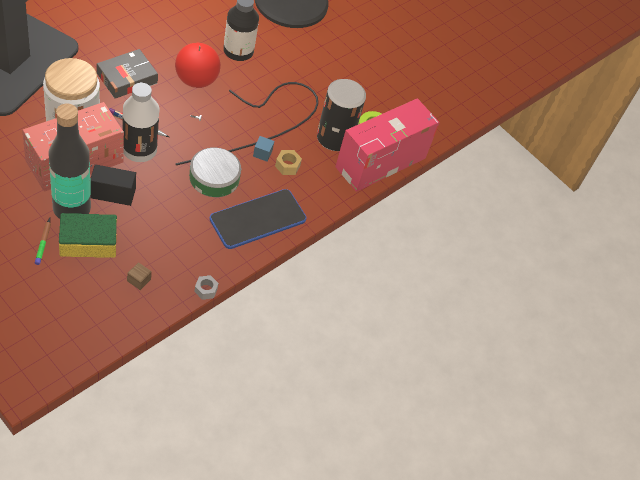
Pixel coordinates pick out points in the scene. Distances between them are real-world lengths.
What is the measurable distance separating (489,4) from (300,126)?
548mm

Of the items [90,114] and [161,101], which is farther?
[161,101]

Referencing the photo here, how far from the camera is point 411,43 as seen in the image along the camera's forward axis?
200.9 cm

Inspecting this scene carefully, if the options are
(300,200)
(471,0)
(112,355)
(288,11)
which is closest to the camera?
(112,355)

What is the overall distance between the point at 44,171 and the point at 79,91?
14.2 cm

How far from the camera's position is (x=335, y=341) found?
2376 millimetres

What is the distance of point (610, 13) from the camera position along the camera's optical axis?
7.092 ft

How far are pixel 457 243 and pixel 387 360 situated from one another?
400 mm

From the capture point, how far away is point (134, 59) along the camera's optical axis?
182.9 cm

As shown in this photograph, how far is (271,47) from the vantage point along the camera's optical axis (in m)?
1.940

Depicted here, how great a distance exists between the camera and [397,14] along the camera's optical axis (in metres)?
2.050

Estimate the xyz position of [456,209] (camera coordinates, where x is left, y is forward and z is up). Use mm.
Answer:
(-352, 2660, 79)

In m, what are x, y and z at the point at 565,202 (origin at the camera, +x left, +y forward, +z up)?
(-0.651, 2.735, 0.100)

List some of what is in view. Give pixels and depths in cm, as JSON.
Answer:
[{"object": "can", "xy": [340, 112], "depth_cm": 173.4}, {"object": "cube", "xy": [139, 276], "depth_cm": 157.6}]

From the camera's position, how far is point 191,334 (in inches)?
91.50

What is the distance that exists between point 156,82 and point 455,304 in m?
1.000

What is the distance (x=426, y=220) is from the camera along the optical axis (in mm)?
2623

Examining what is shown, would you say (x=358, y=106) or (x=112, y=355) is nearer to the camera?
(x=112, y=355)
